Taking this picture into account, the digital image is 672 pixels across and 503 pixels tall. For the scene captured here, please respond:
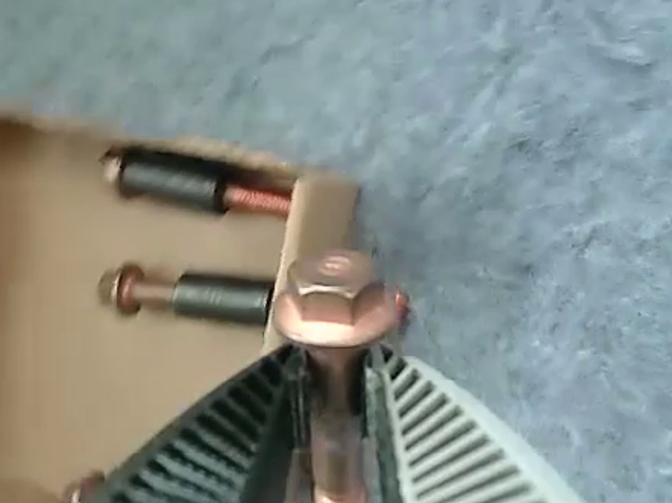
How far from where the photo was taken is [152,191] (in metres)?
0.232

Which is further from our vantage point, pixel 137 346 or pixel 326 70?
pixel 137 346

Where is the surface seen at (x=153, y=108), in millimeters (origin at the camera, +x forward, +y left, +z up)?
(247, 65, 51)

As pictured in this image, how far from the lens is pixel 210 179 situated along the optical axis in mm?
225

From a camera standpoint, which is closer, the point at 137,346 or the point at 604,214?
the point at 604,214

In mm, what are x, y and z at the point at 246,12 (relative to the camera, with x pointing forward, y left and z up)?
(234, 30, 81)

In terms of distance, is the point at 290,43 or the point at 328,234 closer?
the point at 328,234

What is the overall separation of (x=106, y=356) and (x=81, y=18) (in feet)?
0.408

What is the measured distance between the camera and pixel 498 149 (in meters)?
0.215

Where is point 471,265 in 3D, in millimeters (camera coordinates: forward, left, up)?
(220, -44, -5)

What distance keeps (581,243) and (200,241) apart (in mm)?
129

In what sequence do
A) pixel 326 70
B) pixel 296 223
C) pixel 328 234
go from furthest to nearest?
1. pixel 326 70
2. pixel 328 234
3. pixel 296 223

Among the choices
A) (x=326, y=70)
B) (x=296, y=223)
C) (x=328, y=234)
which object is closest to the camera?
(x=296, y=223)

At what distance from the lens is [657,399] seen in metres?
0.208

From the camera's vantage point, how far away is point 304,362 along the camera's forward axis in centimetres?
12.6

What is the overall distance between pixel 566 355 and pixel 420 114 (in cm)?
8.9

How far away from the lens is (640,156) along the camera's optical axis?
0.203m

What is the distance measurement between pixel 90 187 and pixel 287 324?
0.158m

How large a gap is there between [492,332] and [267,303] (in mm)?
74

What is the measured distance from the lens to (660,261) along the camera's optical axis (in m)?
0.204

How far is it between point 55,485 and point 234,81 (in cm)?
17.0

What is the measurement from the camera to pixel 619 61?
202mm

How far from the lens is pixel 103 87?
0.252m
